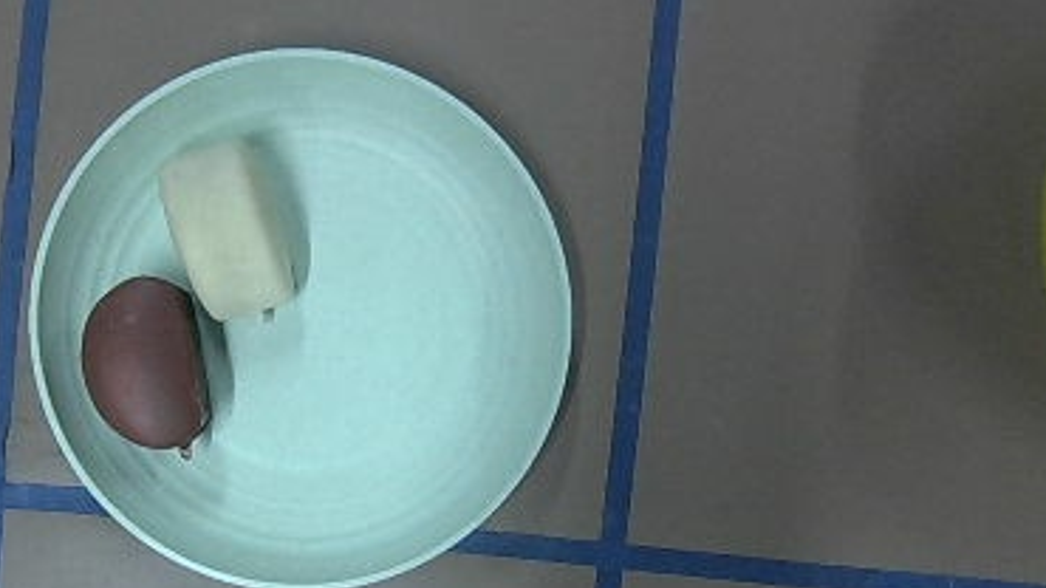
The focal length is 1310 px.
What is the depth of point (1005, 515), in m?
0.502
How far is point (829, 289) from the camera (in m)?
0.502
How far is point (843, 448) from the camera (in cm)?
50.3
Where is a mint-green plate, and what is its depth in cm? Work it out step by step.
Location: (385, 411)
Endpoints: (32, 319), (569, 319)
Size in the image = 569 - 32 = 537 px
Actual size ~ 19.9 cm
Distance = focal length * actual size / size in the image = 1310 * 19.9 / 537 = 48.5 cm
